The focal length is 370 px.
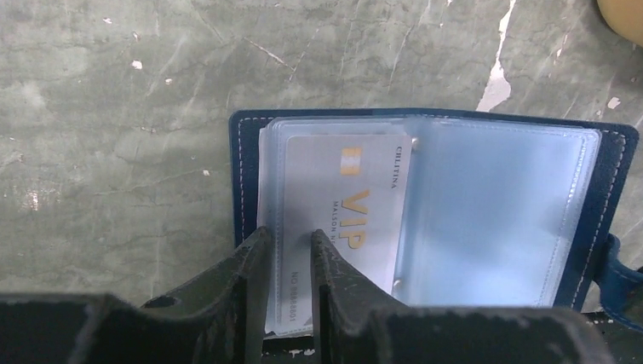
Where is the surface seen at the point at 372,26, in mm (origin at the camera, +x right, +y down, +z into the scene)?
(20, -61, 148)

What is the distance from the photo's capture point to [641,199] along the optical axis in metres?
0.236

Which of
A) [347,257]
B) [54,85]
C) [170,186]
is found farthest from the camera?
[347,257]

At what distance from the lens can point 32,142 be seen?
120 millimetres

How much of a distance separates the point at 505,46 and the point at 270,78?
4.31 inches

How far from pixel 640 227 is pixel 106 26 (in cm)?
31.4

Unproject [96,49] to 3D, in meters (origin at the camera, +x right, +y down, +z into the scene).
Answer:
(-0.075, -0.044, 0.119)

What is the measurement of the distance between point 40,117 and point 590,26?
9.42 inches

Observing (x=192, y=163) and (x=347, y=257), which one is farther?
(x=347, y=257)

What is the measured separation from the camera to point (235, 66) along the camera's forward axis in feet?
0.443

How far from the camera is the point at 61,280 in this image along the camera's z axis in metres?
0.135

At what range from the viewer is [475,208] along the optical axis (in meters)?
0.161

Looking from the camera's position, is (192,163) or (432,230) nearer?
(192,163)

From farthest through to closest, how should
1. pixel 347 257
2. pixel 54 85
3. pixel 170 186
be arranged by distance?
pixel 347 257
pixel 170 186
pixel 54 85

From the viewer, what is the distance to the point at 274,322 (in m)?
0.161

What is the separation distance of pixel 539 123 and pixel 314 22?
0.326 feet

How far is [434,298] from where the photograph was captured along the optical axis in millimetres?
172

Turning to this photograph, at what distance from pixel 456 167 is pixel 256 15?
9.9cm

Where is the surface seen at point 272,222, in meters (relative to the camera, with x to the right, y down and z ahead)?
(-0.020, 0.017, 0.148)

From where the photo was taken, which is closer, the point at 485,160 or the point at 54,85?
the point at 54,85

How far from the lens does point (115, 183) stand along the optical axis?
0.132 m

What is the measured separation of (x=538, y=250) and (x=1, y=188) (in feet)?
0.695

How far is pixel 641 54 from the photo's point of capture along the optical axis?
7.87 inches
